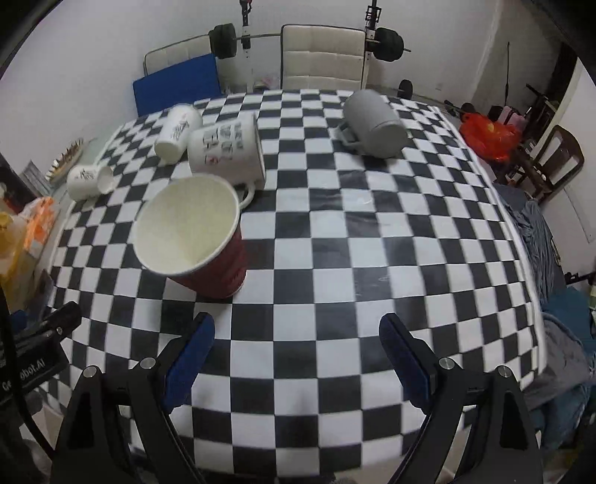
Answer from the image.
the spot at (269, 319) camera depth - 23 cm
distance from the spot at (273, 133) to the white printed mug at (227, 149) - 17 cm
can see the grey mug - 1
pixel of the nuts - nuts not found
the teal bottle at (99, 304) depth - not found
farther target (the spot at (243, 297), the spot at (193, 347)) - the spot at (243, 297)
